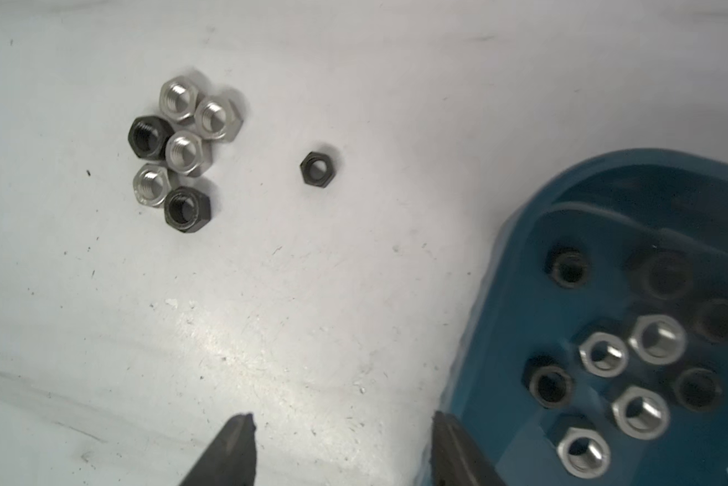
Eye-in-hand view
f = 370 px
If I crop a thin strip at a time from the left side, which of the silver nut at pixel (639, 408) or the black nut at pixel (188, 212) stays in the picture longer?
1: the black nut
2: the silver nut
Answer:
2
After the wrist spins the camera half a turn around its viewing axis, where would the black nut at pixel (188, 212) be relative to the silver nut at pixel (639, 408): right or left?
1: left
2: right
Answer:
2
